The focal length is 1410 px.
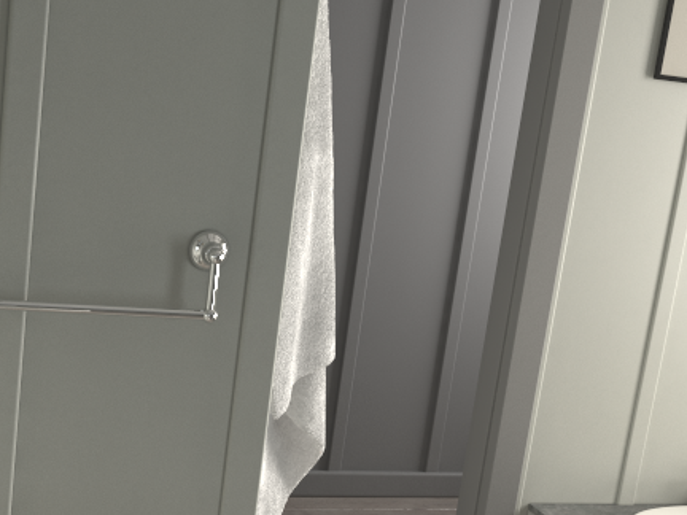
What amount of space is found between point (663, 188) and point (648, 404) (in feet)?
1.77

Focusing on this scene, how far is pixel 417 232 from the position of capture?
4.67 m

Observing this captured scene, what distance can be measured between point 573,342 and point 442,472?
1.56 meters

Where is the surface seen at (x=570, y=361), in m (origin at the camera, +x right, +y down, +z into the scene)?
(0.55, 0.25, 3.43)

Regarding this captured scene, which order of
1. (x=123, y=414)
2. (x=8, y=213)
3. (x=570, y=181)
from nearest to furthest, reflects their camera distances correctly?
(x=8, y=213)
(x=123, y=414)
(x=570, y=181)

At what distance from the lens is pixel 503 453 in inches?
133

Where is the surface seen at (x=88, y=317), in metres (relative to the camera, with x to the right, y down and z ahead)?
(-0.35, 0.08, 1.93)

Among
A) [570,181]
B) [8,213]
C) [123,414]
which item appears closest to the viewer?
[8,213]

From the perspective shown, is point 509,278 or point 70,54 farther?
point 509,278

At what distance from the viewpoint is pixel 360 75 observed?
4.49 m

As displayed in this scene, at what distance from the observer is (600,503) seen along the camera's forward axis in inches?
139

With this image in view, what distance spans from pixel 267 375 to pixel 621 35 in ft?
5.29

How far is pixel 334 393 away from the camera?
468cm

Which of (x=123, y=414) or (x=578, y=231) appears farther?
(x=578, y=231)

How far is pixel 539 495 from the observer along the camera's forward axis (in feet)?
11.4

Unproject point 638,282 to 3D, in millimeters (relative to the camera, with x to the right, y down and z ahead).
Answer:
(715, 62, 3447)

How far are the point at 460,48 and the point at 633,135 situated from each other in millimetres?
1324

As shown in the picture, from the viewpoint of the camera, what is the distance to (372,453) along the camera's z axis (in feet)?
15.7

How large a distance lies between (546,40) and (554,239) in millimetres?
452

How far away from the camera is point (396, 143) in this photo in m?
4.58

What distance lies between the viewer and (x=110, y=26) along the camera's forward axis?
1.86 metres

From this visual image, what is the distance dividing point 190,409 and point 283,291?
22 centimetres

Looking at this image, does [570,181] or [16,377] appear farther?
[570,181]
